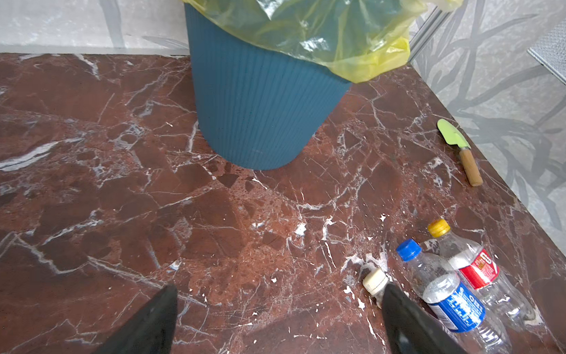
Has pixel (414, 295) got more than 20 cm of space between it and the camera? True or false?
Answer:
True.
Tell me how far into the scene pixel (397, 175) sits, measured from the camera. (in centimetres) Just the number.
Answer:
46
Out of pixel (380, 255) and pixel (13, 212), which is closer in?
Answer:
pixel (13, 212)
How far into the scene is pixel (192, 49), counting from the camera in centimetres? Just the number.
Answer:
25
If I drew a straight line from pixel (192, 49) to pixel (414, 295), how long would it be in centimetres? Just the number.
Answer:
44
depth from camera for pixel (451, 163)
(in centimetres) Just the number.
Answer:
54
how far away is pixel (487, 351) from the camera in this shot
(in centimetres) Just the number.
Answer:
30
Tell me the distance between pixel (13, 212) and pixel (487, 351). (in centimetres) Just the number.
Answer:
59
